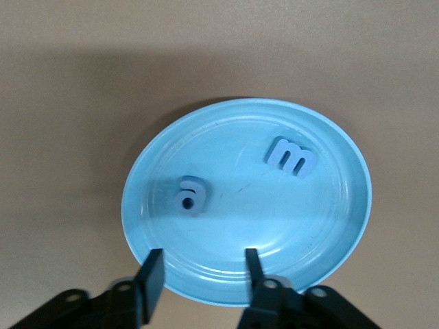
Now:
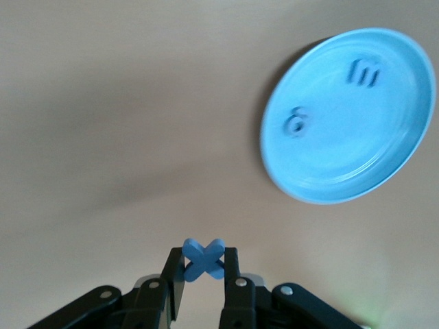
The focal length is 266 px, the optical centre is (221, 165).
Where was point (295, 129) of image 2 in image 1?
[185, 205]
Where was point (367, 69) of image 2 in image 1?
[289, 153]
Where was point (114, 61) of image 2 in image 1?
out of view
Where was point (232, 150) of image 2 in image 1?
[95, 205]
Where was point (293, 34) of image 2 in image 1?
[196, 79]
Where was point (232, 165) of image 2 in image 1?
[92, 223]
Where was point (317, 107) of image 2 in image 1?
[218, 182]
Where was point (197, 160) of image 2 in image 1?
[44, 205]
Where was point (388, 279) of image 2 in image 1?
out of view
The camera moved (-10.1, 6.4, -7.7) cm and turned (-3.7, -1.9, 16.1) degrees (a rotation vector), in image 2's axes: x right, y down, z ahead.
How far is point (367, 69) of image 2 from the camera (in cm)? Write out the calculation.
Match in image 1: (289, 153)
Lens distortion: small
Corrected for the turn = (289, 153) rotated by (3.7, 1.9, -16.1) degrees = (290, 116)
Disparity in x = 290 - 367 = -77 px
Pixels from centre = 290 - 221 = 69 px
Depth = (focal length * move right - pixels from centre * move ahead) / disparity = (266 * (-10.1) - 69 * (-7.7)) / (-77) = (-2686.6 - (-531.3)) / (-77) = -2155.3 / (-77) = 28.0 cm
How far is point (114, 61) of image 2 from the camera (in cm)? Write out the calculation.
Match in image 1: out of view, so can't triangulate
Estimated depth ~ 24.8 cm
